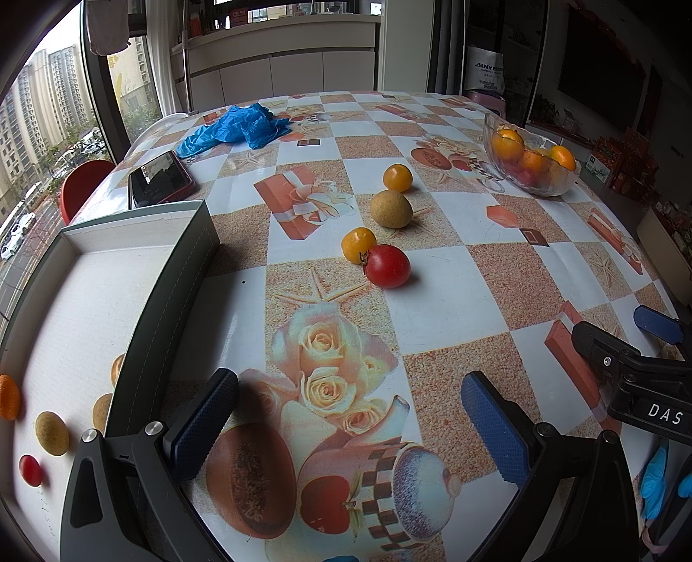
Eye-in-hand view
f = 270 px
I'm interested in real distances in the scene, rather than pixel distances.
> From point <130, 312>, how far is point <359, 368>?
about 5.8 inches
> Is point <130, 312> set back farther from the camera than point <161, 326>?
yep
> Estimate how far from the lens point <359, 368> is.
about 4.6 inches
> For this photo, is point <412, 512> or point <364, 245> closer to the camera?
point <412, 512>
> How far from point <364, 245> is point <412, 512>?
about 5.2 inches
> Who's farther from the camera here, point <146, 178> or point <236, 293>?
point <146, 178>
